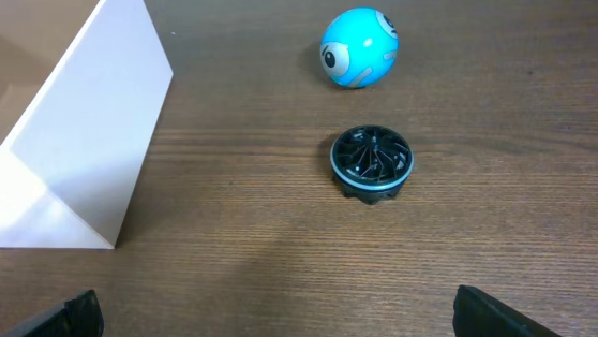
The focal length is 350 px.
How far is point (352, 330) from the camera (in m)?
0.189
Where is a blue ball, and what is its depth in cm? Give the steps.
Position in the image: (360, 42)
Endpoints: (323, 65), (394, 29)
Apparent size = sqrt((394 - 323)**2 + (65 - 29)**2) = 80 px
Physical size ~ 5.8 cm
Depth = focal length * physical size / apparent size = 350 * 5.8 / 80 = 25.4 cm
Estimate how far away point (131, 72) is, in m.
0.260
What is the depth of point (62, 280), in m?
0.229
